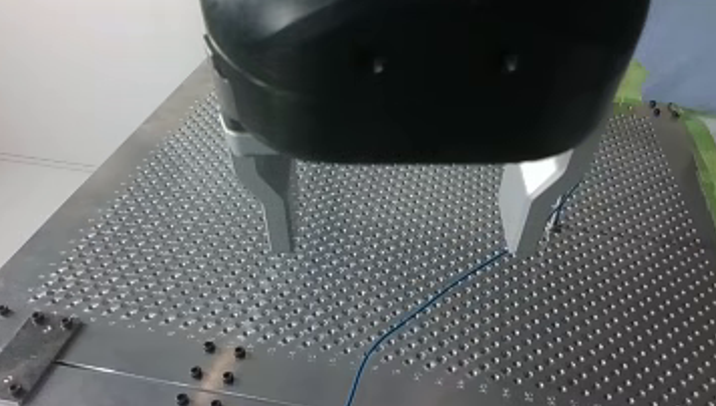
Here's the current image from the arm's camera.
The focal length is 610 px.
Judging from the image, how far is the point at 11,248 from the point at 521,328 in millimetres?
1576 millimeters.
I'd like the distance from the camera to the point at 405,183. Give it in millimetres.
816 millimeters.
Does the point at 11,248 appear deeper in the image than the point at 594,324?
Yes.
Please compute the straight-line distance between the point at 405,183 and the point at 594,324. Give it in millimetres.
302 millimeters.
The point at 113,360 closer than 1000 millimeters to the lens?
Yes.
